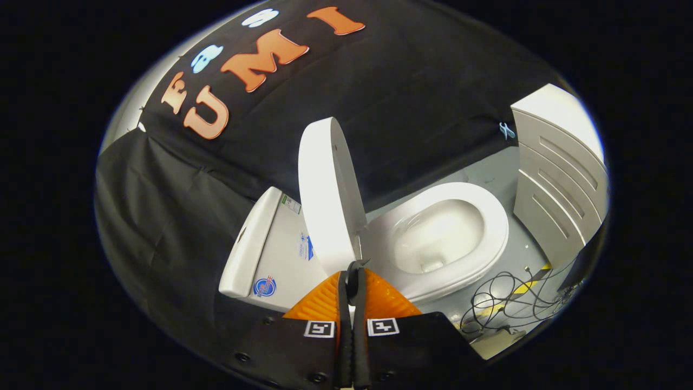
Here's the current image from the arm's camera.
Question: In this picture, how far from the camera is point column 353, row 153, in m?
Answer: 0.958

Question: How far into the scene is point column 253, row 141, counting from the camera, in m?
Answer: 0.830

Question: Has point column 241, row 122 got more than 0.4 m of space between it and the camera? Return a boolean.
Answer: True

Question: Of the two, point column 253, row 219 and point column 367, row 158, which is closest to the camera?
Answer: point column 253, row 219

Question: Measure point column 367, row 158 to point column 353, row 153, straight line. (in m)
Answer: 0.093

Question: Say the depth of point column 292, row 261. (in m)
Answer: 0.391

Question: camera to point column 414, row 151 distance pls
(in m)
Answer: 0.963

